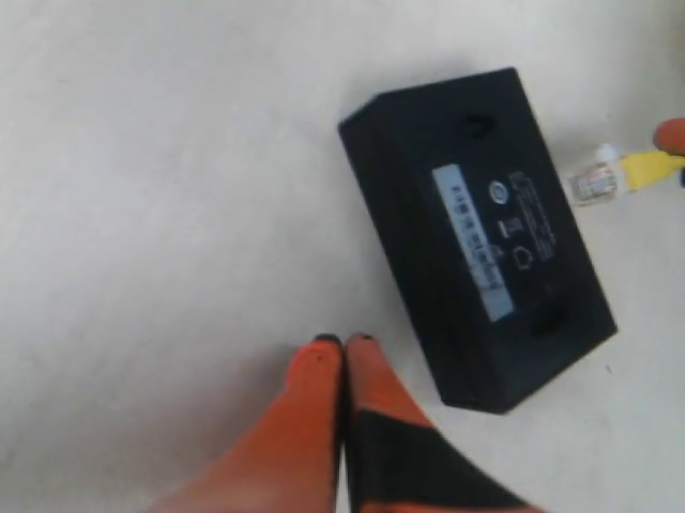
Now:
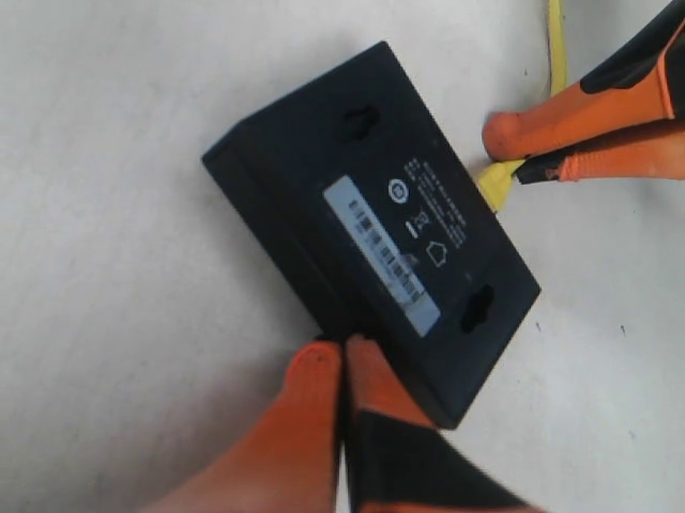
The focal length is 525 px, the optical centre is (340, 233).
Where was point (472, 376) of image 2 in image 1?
moved
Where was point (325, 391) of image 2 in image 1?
on the gripper
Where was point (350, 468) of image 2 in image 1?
on the gripper
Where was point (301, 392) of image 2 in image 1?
on the gripper
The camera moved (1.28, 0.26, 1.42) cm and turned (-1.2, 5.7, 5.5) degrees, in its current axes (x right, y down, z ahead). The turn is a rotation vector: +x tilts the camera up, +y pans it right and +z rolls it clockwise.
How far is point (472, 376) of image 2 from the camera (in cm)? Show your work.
Same point in image 1: it moved, so can't triangulate
Depth by eye ≈ 12.5 cm
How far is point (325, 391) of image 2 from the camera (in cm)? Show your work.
Same point in image 1: it moves with the camera, so can't triangulate
Depth by eye ≈ 9.0 cm
